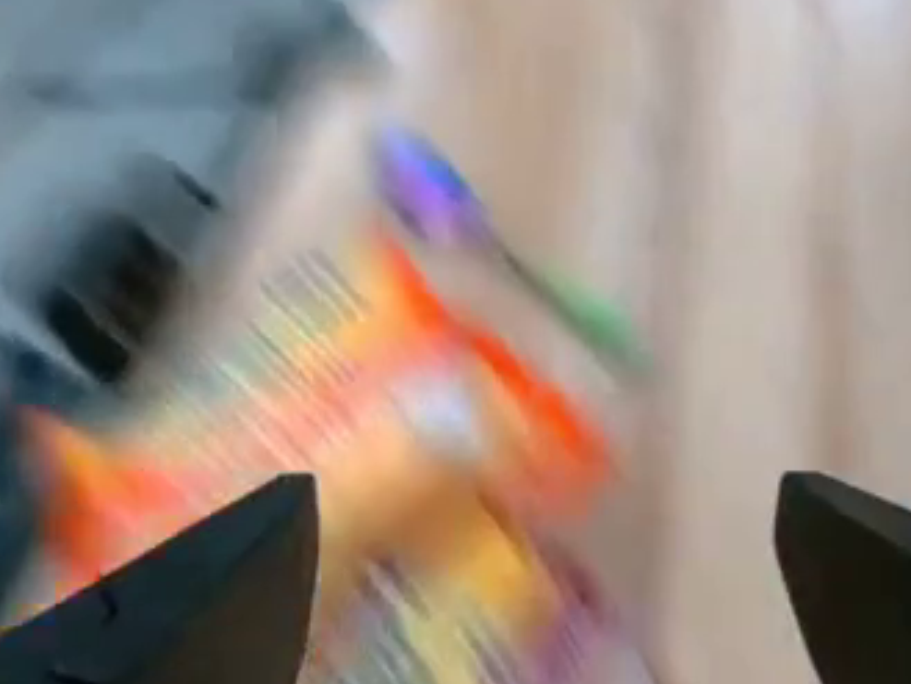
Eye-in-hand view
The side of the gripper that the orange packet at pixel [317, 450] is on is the left.
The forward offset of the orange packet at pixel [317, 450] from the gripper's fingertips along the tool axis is 11.2 centimetres.
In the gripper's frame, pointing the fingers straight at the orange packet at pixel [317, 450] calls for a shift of 4.7 centimetres left and 4.9 centimetres down.
